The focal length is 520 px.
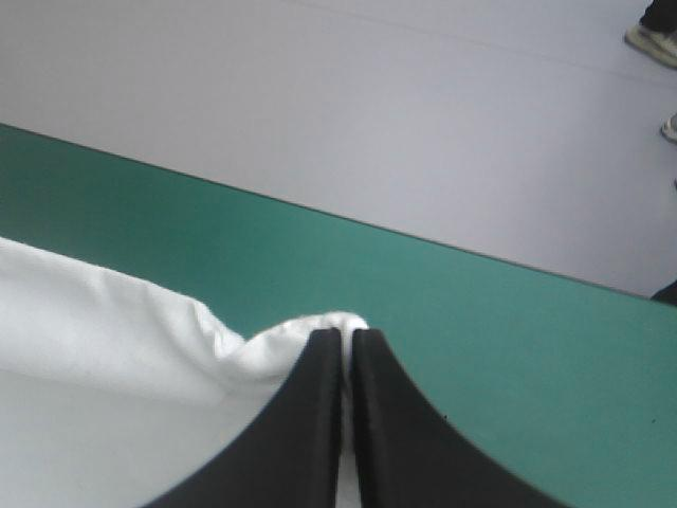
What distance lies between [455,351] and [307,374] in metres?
0.306

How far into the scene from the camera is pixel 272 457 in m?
0.070

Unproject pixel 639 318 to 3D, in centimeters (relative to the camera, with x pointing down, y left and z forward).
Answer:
(6.9, -23.7, 41.4)

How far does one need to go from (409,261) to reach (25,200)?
320 mm

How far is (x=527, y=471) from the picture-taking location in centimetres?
33.3

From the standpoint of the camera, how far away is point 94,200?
442 mm

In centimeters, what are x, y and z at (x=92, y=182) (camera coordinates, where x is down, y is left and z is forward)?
(-4.0, 21.1, 45.3)

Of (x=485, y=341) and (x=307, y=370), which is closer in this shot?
(x=307, y=370)

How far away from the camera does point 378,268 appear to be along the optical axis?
16.61 inches

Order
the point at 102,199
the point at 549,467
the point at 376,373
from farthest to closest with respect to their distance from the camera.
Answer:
the point at 102,199, the point at 549,467, the point at 376,373

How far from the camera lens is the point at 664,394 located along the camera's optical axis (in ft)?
1.229

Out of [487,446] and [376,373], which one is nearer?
[376,373]

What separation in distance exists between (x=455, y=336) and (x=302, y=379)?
0.314 m

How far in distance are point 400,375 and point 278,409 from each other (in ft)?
0.076

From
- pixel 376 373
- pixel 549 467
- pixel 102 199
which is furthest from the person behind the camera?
pixel 102 199

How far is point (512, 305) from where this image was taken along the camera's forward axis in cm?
41.1

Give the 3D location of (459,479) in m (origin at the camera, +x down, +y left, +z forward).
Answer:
(0.031, -0.015, 0.064)

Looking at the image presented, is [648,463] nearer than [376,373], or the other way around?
[376,373]

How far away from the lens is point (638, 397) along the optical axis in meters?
0.372

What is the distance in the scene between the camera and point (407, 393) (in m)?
0.089

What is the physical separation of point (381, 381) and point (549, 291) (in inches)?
14.49

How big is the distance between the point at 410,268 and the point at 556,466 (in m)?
0.169

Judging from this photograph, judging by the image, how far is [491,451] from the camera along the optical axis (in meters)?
0.339
